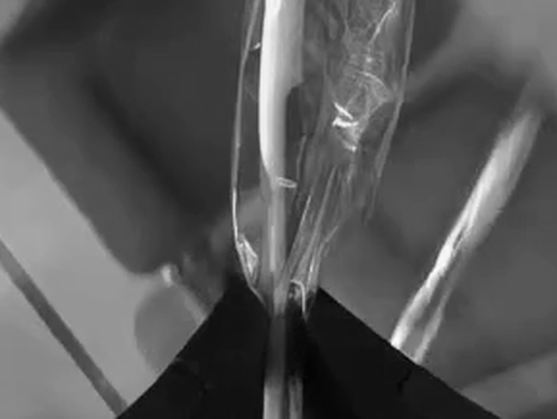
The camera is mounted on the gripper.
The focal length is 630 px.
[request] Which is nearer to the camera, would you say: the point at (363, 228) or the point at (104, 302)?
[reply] The point at (363, 228)
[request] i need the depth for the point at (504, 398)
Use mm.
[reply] Around 303 millimetres
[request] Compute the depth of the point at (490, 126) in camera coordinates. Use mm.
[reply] Around 261 millimetres
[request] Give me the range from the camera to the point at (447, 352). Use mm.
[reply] Around 307 millimetres
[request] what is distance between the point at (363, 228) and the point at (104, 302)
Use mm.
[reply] Around 1536 millimetres
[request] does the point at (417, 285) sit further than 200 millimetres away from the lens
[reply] Yep
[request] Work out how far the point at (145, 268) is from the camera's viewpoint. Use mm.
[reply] Around 274 millimetres
